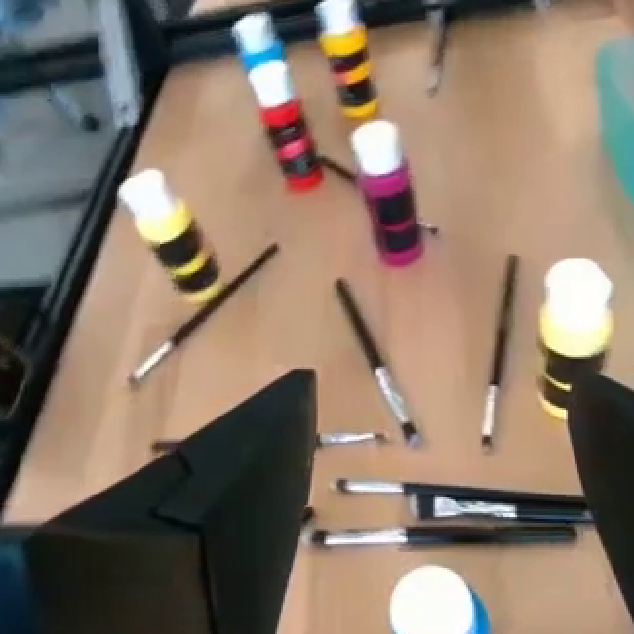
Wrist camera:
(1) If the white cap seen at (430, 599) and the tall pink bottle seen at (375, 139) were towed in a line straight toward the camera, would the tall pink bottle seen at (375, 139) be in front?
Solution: no
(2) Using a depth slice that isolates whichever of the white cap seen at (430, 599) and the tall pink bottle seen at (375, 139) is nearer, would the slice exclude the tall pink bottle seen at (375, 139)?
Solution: yes
